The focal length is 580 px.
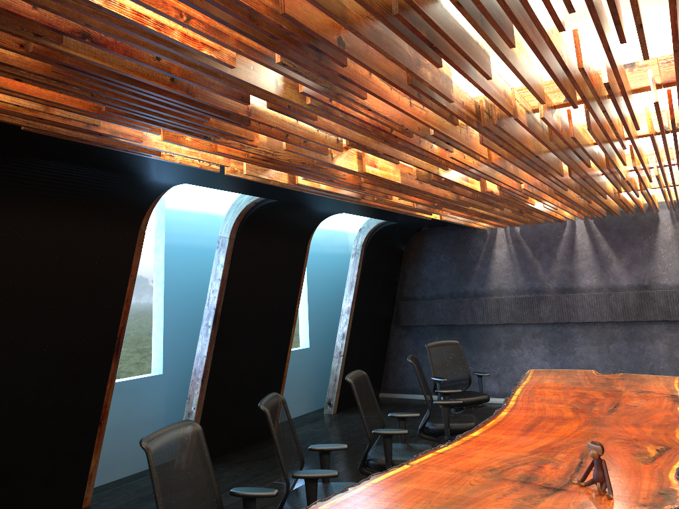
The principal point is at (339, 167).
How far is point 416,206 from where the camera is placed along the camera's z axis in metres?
7.16

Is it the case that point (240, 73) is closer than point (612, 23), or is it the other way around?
point (240, 73)

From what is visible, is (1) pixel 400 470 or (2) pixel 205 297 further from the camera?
(2) pixel 205 297

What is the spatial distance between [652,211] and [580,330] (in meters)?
2.20

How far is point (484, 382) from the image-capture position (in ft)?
32.9

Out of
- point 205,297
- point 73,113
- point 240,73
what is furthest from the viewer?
point 205,297

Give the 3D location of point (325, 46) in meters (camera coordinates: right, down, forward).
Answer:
(-0.06, -0.52, 2.49)

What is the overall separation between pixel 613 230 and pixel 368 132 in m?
7.10

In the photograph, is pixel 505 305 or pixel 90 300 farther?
pixel 505 305

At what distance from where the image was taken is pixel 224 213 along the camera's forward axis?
876 centimetres

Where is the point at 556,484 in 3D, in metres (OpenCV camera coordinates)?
(1.21, 1.77, 3.24)

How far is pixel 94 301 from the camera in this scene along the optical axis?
217 inches

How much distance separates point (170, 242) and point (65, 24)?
19.3 ft

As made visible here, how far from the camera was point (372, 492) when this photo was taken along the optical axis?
3.26 m

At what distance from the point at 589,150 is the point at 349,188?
85.0 inches

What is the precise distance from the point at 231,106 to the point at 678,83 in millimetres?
2406

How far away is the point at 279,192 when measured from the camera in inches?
249

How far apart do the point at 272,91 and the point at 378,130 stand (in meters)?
1.06

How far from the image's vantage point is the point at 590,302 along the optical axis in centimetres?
934

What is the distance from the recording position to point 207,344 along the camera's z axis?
6.93 metres

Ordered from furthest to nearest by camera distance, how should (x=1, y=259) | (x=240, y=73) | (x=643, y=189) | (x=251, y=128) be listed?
(x=643, y=189), (x=1, y=259), (x=251, y=128), (x=240, y=73)

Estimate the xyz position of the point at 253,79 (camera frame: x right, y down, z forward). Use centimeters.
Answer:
(-41, -43, 281)

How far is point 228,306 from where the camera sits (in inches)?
280
